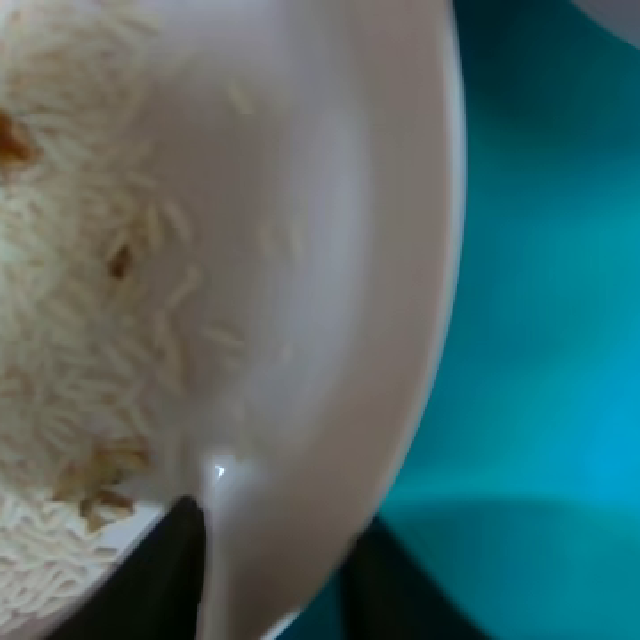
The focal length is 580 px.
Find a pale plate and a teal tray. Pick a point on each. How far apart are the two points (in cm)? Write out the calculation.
Pale plate: at (333, 169), depth ~ 8.2 cm
Teal tray: at (614, 505), depth ~ 10.8 cm
Gap in the image plane ~ 7.9 cm
Depth gap = 10.8 - 8.2 = 2.6 cm
Total distance = sqrt(gap in the image plane**2 + depth gap**2) = sqrt(7.9**2 + 2.6**2) = 8.3 cm
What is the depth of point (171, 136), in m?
0.08
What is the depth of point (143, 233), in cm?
8.4
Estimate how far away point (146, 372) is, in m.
0.09
